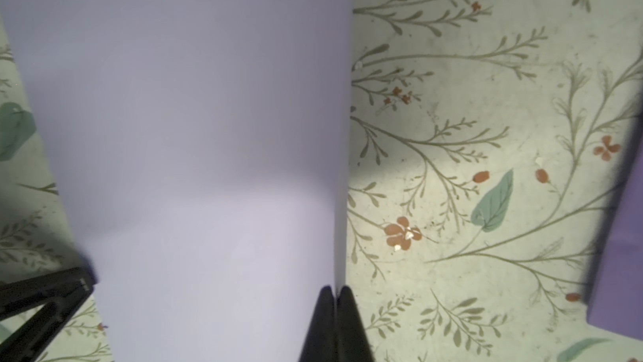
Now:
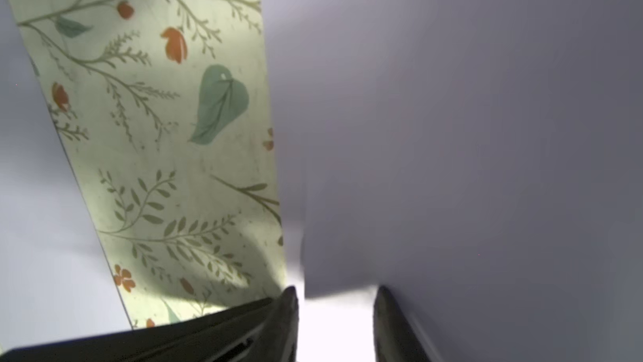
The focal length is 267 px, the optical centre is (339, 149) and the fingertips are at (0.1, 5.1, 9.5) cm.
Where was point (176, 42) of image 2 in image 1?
out of view
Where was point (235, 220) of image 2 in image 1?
[42, 214]
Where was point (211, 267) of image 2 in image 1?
[26, 261]
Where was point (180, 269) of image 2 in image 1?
out of view
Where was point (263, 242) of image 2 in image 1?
[67, 225]
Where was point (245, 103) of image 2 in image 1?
[35, 126]
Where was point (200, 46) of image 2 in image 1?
out of view
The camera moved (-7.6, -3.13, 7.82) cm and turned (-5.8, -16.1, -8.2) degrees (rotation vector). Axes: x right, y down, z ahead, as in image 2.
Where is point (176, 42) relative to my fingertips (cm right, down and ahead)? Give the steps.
Same point in image 1: out of view, so can't triangulate
Estimated depth ≈ 9.6 cm
Right of the camera ≈ -5.9 cm
Down from the camera ≈ -3.6 cm
From the fingertips = (right, down, depth) - fingertips = (-5.9, -3.6, 9.6) - (0.1, 5.1, 9.5) = (-6.0, -8.7, 0.1) cm
Between the fingers? no
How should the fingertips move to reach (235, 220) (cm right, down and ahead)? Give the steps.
Same point in image 1: (42, 214)
Lens distortion: small
With the camera's turn undone = (42, 214) rotated by (5.8, 16.1, 8.2) degrees = (172, 147)
Disparity in y = 147 - 220 = -73 px
Pixels from centre = 147 - 149 = -2 px
Depth = (focal length · move down - pixels from centre · move ahead) / disparity = (267 · (-3.13) - (-2) · 7.82) / (-73) = (-835.71 - (-15.64)) / (-73) = -820.07 / (-73) = 11.2 cm
Right of the camera ≈ -4.4 cm
Down from the camera ≈ 2.8 cm
From the fingertips = (right, down, depth) - fingertips = (-4.4, 2.8, 11.2) - (0.1, 5.1, 9.5) = (-4.5, -2.3, 1.7) cm
Between the fingers? no
